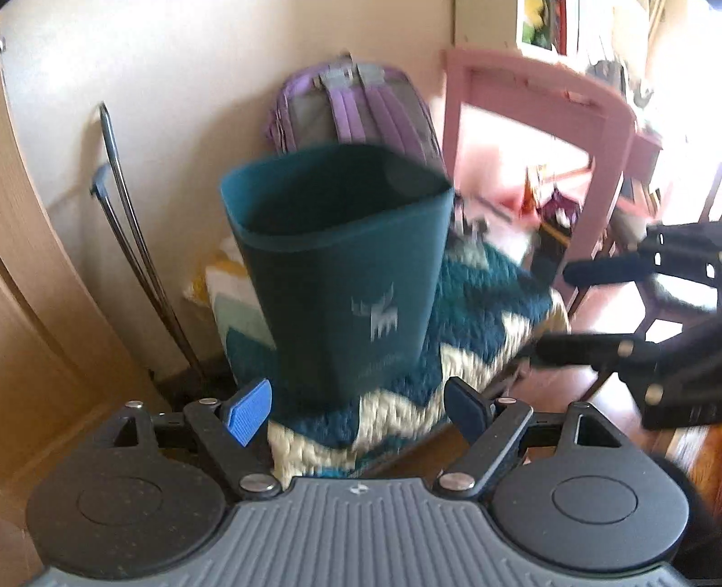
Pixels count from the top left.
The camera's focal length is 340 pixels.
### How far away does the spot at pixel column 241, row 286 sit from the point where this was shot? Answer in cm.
66.0 centimetres

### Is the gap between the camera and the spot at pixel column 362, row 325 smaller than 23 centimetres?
No

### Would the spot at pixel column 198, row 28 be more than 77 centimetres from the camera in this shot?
No

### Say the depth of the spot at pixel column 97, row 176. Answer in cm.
43.0 centimetres

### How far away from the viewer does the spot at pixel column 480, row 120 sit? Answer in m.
0.907 metres

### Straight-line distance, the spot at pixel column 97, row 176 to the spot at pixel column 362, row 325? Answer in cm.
52.0 centimetres

